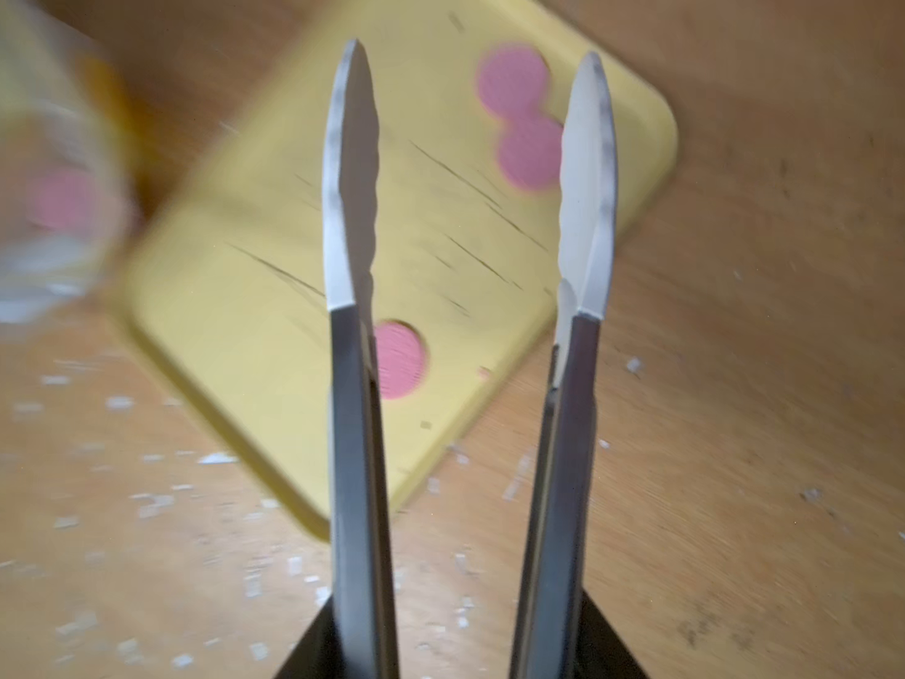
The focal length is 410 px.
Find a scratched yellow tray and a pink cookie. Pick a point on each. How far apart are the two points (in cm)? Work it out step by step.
Scratched yellow tray: at (220, 304), depth ≈ 25.5 cm
Pink cookie: at (511, 75), depth ≈ 24.6 cm
Offset in the image plane ≈ 21.8 cm
Depth offset = 25.5 - 24.6 = 0.9 cm
Total distance = √(offset in the image plane² + depth offset²) = √(21.8² + 0.9²) = 21.8 cm
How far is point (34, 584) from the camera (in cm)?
25.8
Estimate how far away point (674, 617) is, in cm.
21.8
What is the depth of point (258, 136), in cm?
26.0
